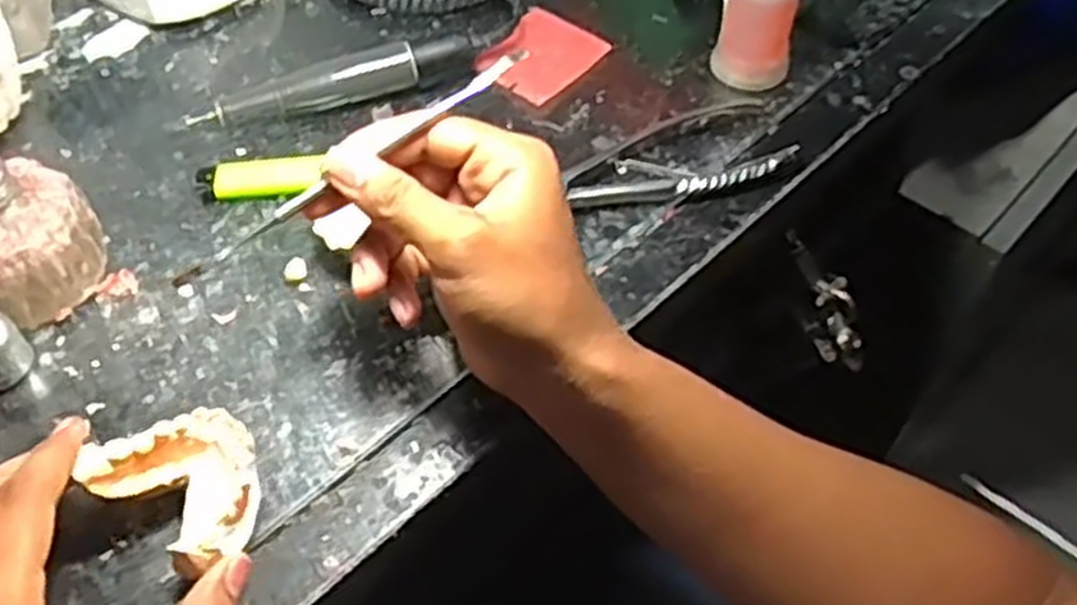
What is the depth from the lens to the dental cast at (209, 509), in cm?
38.4
